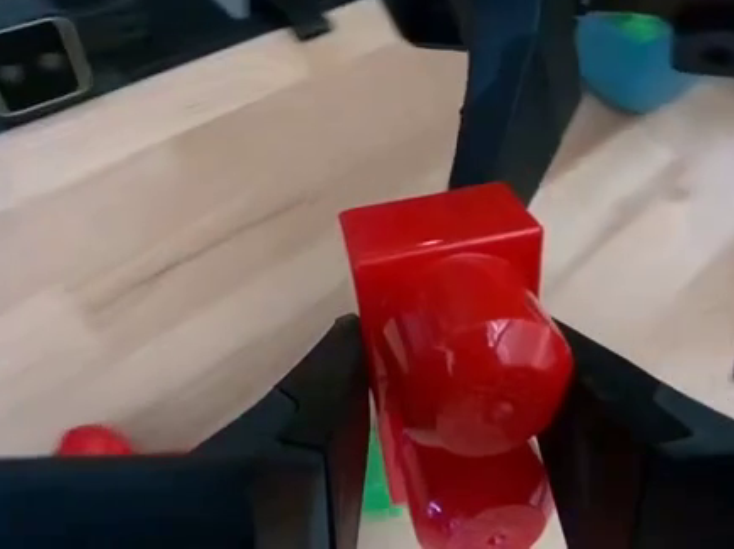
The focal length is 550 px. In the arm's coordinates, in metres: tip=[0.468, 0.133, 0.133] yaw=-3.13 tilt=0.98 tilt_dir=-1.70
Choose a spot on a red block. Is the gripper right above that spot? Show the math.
Red block: pixel (449, 313)
Going straight down, the gripper lands at: (446, 342)
Offset right in the image ≈ -0.011 m
Offset up in the image ≈ -0.015 m, ignoring height (the point only appears above the landing spot because of the viewpoint)
Image right, in the arm's axes = (cos(yaw), sin(yaw)) = (cos(-3.13), sin(-3.13)) = (-1.000, -0.012)
Image up, in the arm's axes = (-sin(yaw), cos(yaw)) = (0.012, -1.000)
Move = offset right · image right + offset up · image up = -0.011 · (-1.000, -0.012) + (-0.015) · (0.012, -1.000) = (0.011, 0.015) m
Target = tip + move = (0.468, 0.133) + (0.011, 0.015) = (0.479, 0.148) m
Distance to move = √(0.011² + 0.015²) = 0.019 m
Lined up (within 0.02 m)? 0.019 < 0.02, so yes
